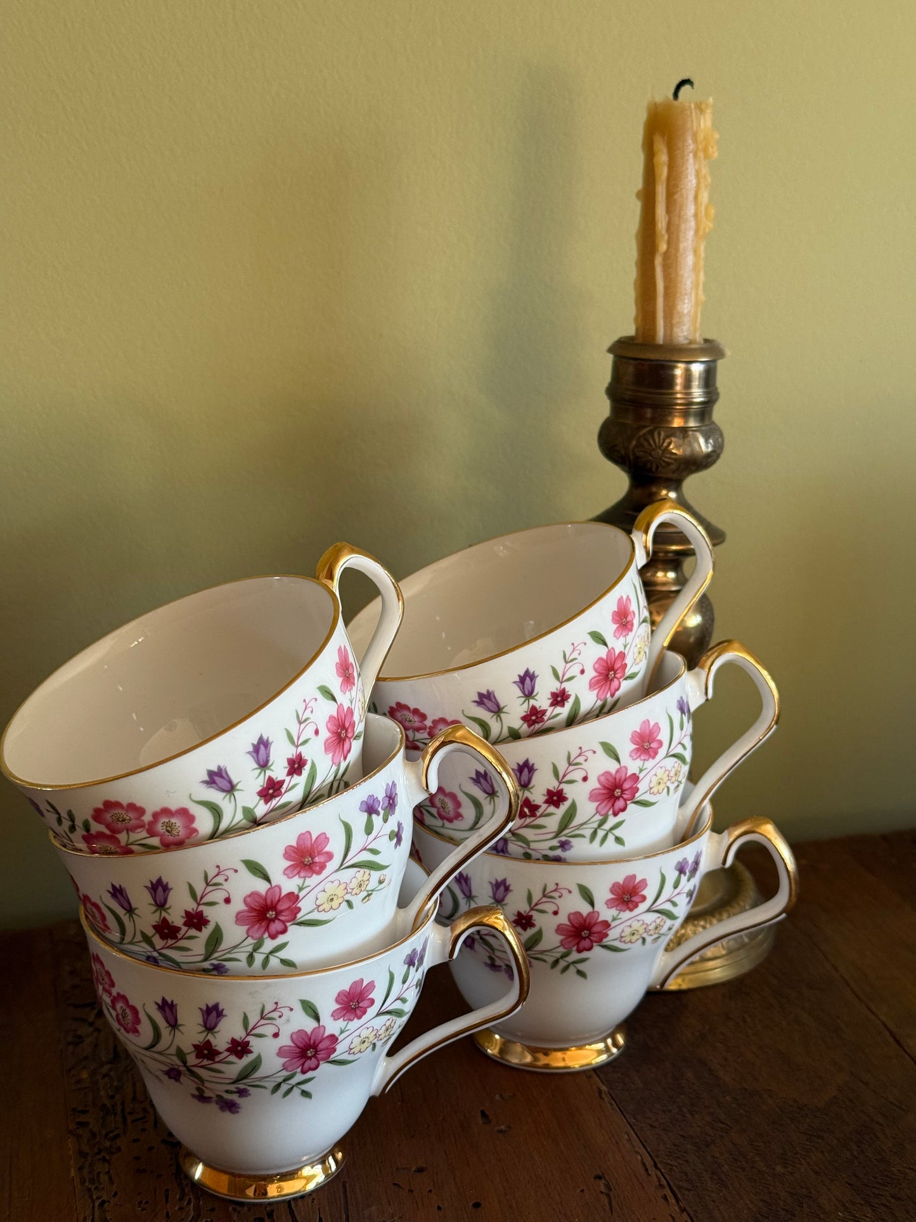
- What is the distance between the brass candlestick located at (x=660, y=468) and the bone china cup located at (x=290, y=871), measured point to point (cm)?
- 16.8 cm
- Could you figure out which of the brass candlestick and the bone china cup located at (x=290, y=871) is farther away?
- the brass candlestick
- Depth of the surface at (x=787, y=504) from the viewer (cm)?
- 57.1 cm
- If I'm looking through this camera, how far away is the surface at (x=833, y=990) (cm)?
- 48.9 cm
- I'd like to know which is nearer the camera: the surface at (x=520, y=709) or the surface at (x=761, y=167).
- the surface at (x=520, y=709)
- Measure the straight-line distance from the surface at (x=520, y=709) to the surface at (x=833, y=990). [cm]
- 14.9 cm
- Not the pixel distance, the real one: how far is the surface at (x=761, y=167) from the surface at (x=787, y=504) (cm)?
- 11.4 cm
